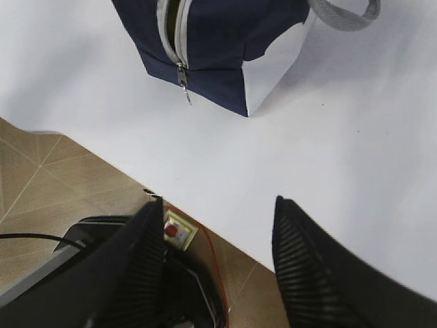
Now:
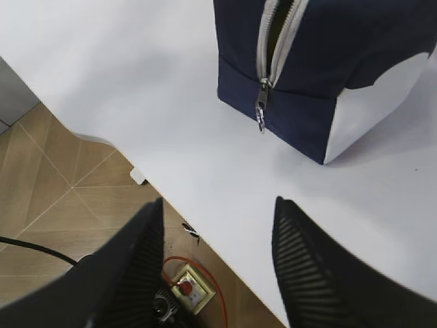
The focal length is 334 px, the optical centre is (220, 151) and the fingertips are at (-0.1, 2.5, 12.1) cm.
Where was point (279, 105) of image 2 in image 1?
[198, 80]
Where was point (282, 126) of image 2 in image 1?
[206, 94]
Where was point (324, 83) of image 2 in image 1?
[227, 60]
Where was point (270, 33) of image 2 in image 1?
[168, 27]
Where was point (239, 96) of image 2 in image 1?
[164, 75]
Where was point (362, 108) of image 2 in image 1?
[263, 71]
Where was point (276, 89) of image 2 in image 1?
[191, 70]
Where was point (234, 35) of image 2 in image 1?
[141, 32]
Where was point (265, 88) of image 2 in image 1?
[181, 70]
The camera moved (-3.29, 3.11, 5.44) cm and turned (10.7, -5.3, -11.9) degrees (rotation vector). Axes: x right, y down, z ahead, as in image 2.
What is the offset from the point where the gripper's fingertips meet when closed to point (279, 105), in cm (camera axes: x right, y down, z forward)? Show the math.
In image 1: (198, 80)
Lens distortion: small
With the camera's turn undone = (198, 80) rotated by (-10.7, 5.3, 11.9) degrees = (237, 143)
Parallax in x = 237 - 279 = -42 px
Pixels from centre = 237 - 220 = 17 px
Depth = (focal length × move right - pixels from centre × move ahead) / parallax = (334 × (-3.29) - 17 × 5.44) / (-42) = (-1098.86 - 92.48) / (-42) = -1191.34 / (-42) = 28.4 cm
Right of the camera = (x - centre x) × depth / focal length = (279 - 220) × 28.4 / 334 = 5.0 cm
Down from the camera = (y - centre y) × depth / focal length = (105 - 151) × 28.4 / 334 = -3.9 cm
Offset = (right, down, depth) - fingertips = (5.0, -3.9, 28.4) - (-0.1, 2.5, 12.1) = (5.1, -6.4, 16.3) cm
Between the fingers? no
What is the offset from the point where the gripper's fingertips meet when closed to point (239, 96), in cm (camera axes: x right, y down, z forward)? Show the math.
In image 1: (164, 75)
Lens distortion: small
With the camera's turn undone = (164, 75) rotated by (-10.7, 5.3, 11.9) degrees = (206, 132)
Parallax in y = 132 - 96 = 36 px
Pixels from centre = 132 - 151 = -19 px
Depth = (focal length × move down - pixels from centre × move ahead) / parallax = (334 × 3.11 - (-19) × 5.44) / 36 = (1038.74 - (-103.36)) / 36 = 1142.1 / 36 = 31.7 cm
Right of the camera = (x - centre x) × depth / focal length = (239 - 220) × 31.7 / 334 = 1.8 cm
Down from the camera = (y - centre y) × depth / focal length = (96 - 151) × 31.7 / 334 = -5.2 cm
Offset = (right, down, depth) - fingertips = (1.8, -5.2, 31.7) - (-0.1, 2.5, 12.1) = (1.9, -7.7, 19.6) cm
Between the fingers? no
